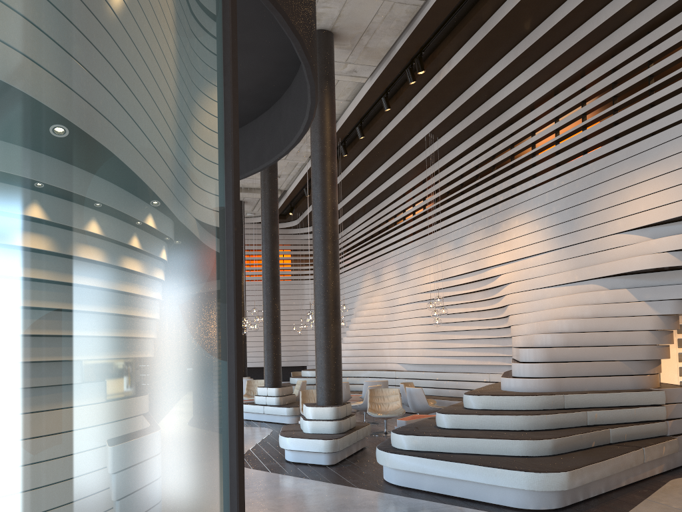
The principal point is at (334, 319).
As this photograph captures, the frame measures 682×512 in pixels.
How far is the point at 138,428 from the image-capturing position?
3.70ft

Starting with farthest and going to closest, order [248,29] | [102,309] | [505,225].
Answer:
[505,225]
[248,29]
[102,309]

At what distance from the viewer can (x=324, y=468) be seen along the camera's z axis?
290 inches

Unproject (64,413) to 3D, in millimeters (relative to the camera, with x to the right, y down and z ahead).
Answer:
(-470, 164, 1025)

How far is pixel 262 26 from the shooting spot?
88.1 inches

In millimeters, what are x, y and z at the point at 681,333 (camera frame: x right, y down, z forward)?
(5505, 223, 9321)

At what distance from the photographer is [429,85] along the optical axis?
988 cm

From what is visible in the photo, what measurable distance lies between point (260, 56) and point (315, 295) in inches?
229

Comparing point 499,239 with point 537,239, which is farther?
point 499,239

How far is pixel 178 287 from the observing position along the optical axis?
122 cm

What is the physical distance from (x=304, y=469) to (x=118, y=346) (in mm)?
6468

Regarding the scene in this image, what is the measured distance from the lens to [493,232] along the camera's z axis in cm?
1034

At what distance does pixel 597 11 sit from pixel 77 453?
832cm

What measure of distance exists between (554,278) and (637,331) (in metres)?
1.37

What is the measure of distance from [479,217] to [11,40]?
34.2 ft

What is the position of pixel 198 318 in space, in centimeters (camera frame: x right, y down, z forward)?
(-29, 0, 126)

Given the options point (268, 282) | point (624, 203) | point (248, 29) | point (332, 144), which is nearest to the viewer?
point (248, 29)

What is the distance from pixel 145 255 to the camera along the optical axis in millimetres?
1161

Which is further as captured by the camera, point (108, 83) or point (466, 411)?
point (466, 411)

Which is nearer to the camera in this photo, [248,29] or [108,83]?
[108,83]

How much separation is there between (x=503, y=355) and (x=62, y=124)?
36.4 feet

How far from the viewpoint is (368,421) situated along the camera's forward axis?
39.4 feet

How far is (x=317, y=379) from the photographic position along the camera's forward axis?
8.17 metres
